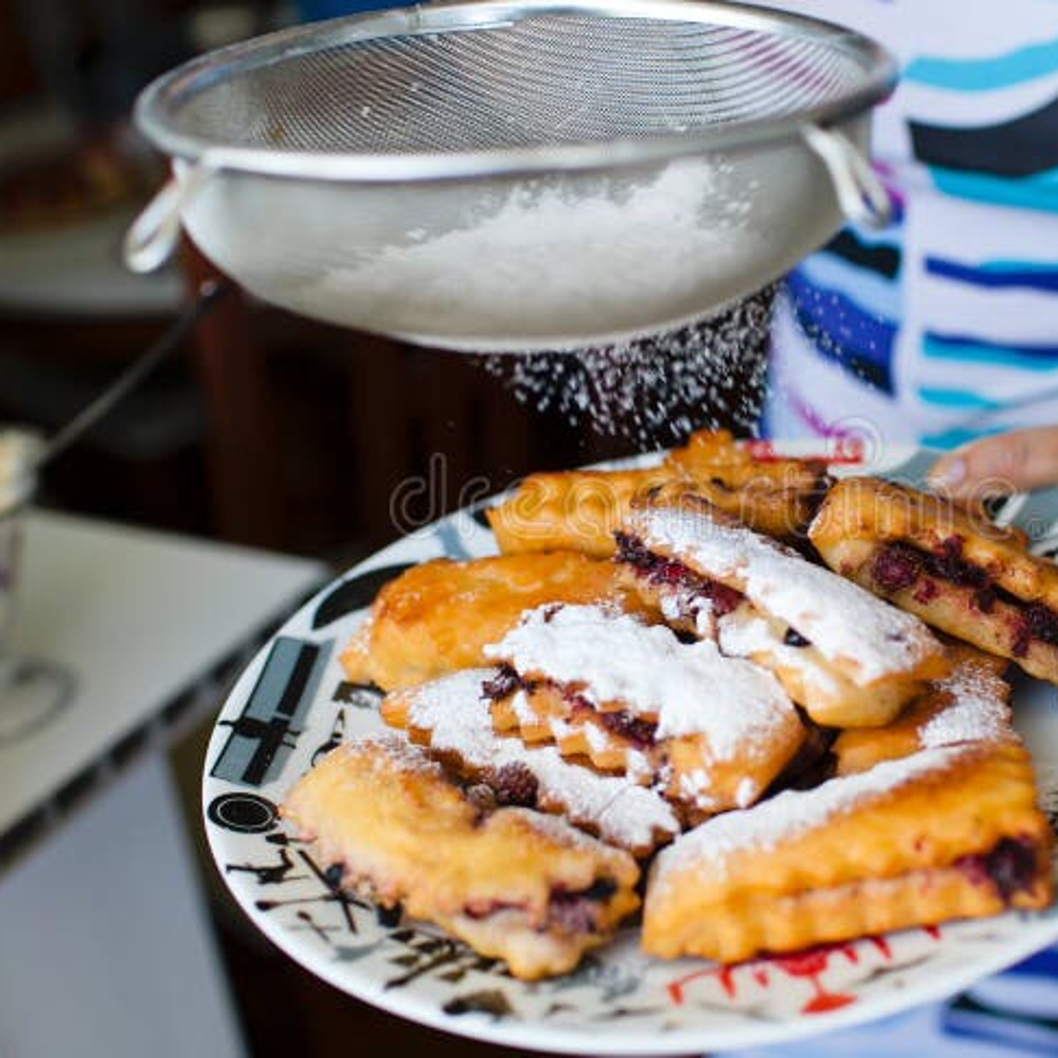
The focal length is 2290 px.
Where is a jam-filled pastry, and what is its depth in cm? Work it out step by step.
Position in the image: (858, 856)
Edge pixels: (645, 913), (1037, 813)
Size in the image = √((1037 - 645)² + (913 - 813)²) = 405 px
Real size ≈ 10.6 cm
Distance from the camera = focal length × real size / size in the image = 2290 × 10.6 / 405 = 59.9 cm
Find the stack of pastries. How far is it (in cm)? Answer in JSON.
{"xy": [702, 719], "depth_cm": 63.5}
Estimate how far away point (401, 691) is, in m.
0.687
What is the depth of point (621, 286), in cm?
61.8
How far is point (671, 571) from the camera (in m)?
0.692
